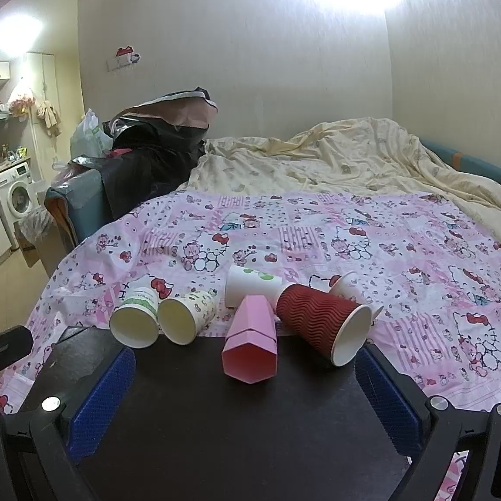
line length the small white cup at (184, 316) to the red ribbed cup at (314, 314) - 171 mm
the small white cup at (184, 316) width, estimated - 85 mm
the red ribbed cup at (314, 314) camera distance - 323 mm
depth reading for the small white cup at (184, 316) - 351 mm
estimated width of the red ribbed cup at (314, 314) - 65 mm
